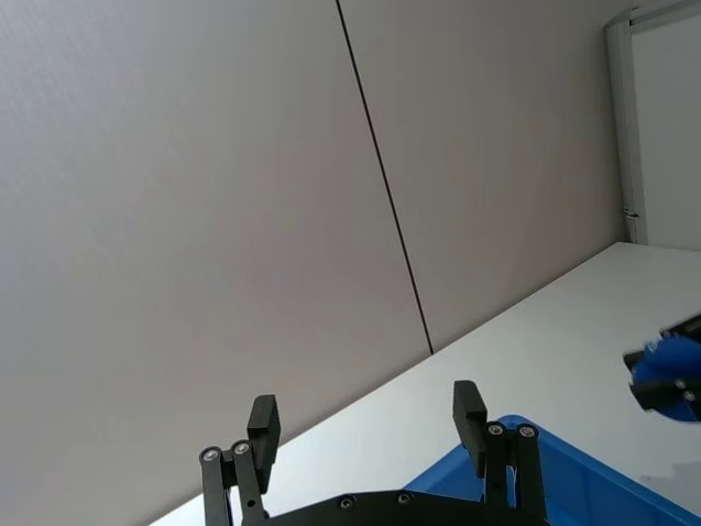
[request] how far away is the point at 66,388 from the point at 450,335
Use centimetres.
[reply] 47.2
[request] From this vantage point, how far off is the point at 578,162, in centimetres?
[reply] 68.9
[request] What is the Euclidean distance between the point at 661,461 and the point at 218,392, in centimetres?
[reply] 42.9
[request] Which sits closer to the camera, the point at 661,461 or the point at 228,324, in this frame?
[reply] point at 661,461
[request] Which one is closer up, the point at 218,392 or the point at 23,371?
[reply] point at 23,371
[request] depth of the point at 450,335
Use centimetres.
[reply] 63.2
